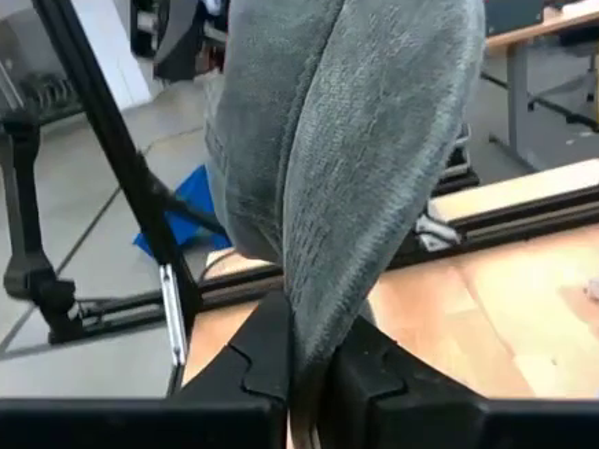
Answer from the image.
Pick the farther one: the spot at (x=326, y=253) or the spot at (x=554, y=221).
The spot at (x=554, y=221).
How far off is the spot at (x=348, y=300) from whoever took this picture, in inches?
3.1 inches.
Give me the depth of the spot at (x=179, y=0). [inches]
11.5 inches.
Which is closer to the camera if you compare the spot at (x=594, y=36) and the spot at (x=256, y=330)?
The spot at (x=256, y=330).
